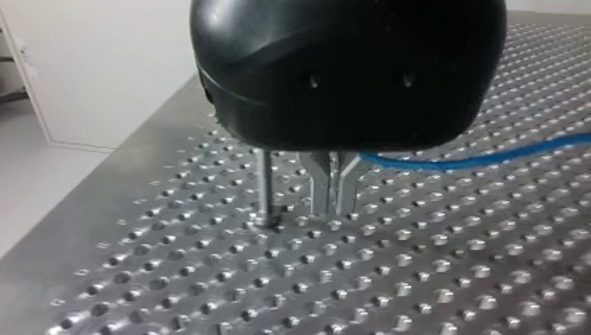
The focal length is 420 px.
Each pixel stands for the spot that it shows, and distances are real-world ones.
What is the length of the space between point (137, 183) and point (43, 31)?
134.5 centimetres

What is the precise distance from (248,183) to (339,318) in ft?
0.389

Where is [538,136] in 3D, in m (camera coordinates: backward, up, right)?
(-0.335, 0.035, 0.188)

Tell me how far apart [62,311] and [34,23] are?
1.445 metres

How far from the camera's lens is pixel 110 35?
1294 millimetres

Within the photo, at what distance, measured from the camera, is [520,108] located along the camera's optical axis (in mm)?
375

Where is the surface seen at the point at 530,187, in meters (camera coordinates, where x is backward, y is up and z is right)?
(-0.284, -0.005, 0.154)

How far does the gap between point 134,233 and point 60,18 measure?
1338mm

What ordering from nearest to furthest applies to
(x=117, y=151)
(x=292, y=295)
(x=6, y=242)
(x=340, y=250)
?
(x=292, y=295) → (x=340, y=250) → (x=117, y=151) → (x=6, y=242)

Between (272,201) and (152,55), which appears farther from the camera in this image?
(152,55)

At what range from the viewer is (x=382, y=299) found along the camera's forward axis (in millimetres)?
211

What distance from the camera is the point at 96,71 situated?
1380 mm

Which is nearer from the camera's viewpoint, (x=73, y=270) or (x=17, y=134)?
(x=73, y=270)

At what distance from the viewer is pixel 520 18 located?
595 millimetres

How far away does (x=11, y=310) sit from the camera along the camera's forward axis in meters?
0.204

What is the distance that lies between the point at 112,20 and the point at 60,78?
324 mm

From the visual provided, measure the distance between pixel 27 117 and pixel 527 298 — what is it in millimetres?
2047

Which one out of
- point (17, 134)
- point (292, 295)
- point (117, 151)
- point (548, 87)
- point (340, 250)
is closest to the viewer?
point (292, 295)

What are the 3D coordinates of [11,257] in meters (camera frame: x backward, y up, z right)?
(-0.232, -0.042, -0.158)

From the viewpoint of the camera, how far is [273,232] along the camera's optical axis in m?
0.248

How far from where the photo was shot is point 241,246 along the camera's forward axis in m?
0.239

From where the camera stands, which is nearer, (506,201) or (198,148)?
(506,201)

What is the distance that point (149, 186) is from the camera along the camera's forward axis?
0.930 ft
